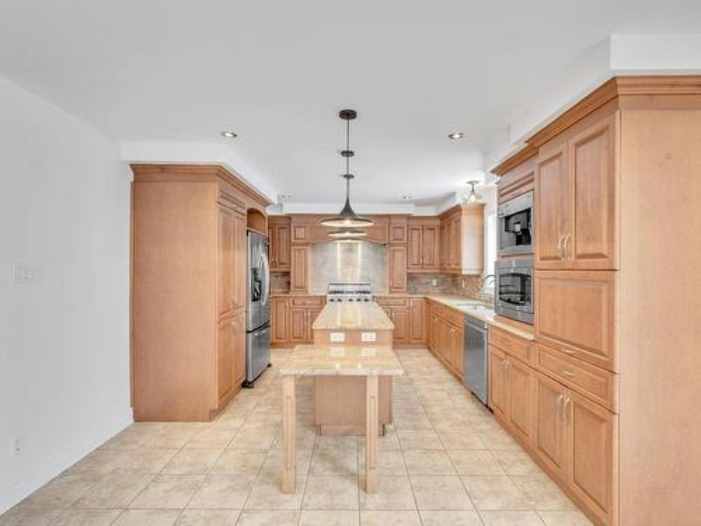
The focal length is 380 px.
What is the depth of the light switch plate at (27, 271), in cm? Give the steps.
Edge pixels: (12, 271), (43, 271)
True size ≈ 19.8 cm
Apparent size = 43 - 12 = 31 px
Distance from the camera = focal length · true size / apparent size = 380 · 19.8 / 31 = 242.7 cm
